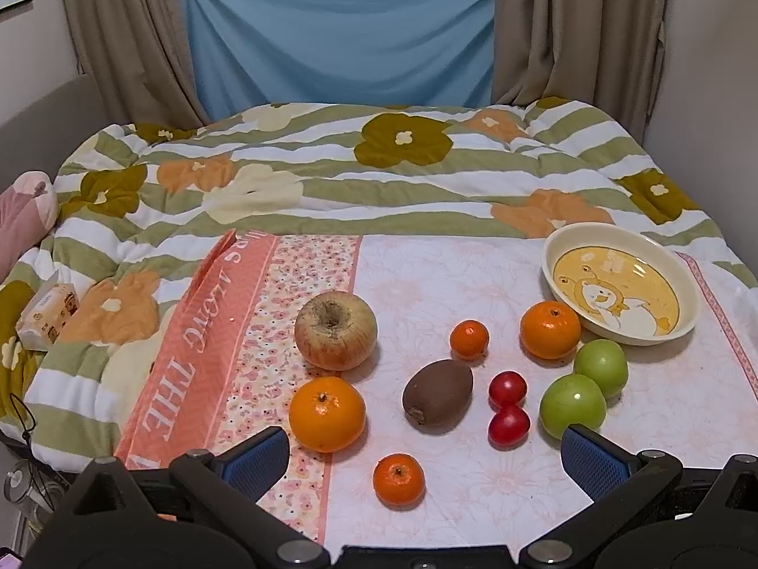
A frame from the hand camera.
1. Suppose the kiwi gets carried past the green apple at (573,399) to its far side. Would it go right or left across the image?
Right
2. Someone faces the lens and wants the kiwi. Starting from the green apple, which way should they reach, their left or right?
Right
